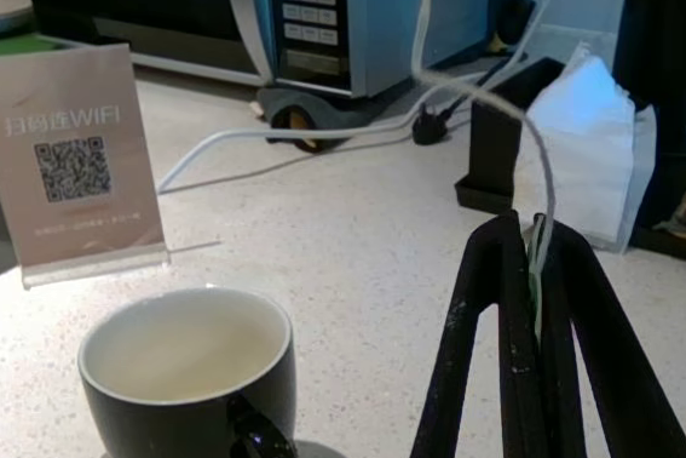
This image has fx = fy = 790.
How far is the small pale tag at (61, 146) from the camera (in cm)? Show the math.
Actual span ≈ 15.6 cm
Opposite edges: (44, 54), (86, 274)
Apparent span = sqrt((86 - 44)^2 + (274 - 54)^2) = 224 px
Distance from the camera = focal length * actual span / apparent span = 790 * 15.6 / 224 = 55.0 cm
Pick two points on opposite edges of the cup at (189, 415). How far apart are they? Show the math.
Actual span ≈ 8.1 cm
Opposite edges: (96, 423), (294, 408)
Apparent span = sqrt((294 - 96)^2 + (423 - 408)^2) = 199 px
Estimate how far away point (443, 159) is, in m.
0.76
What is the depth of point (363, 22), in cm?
78.3
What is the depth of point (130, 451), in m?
0.33
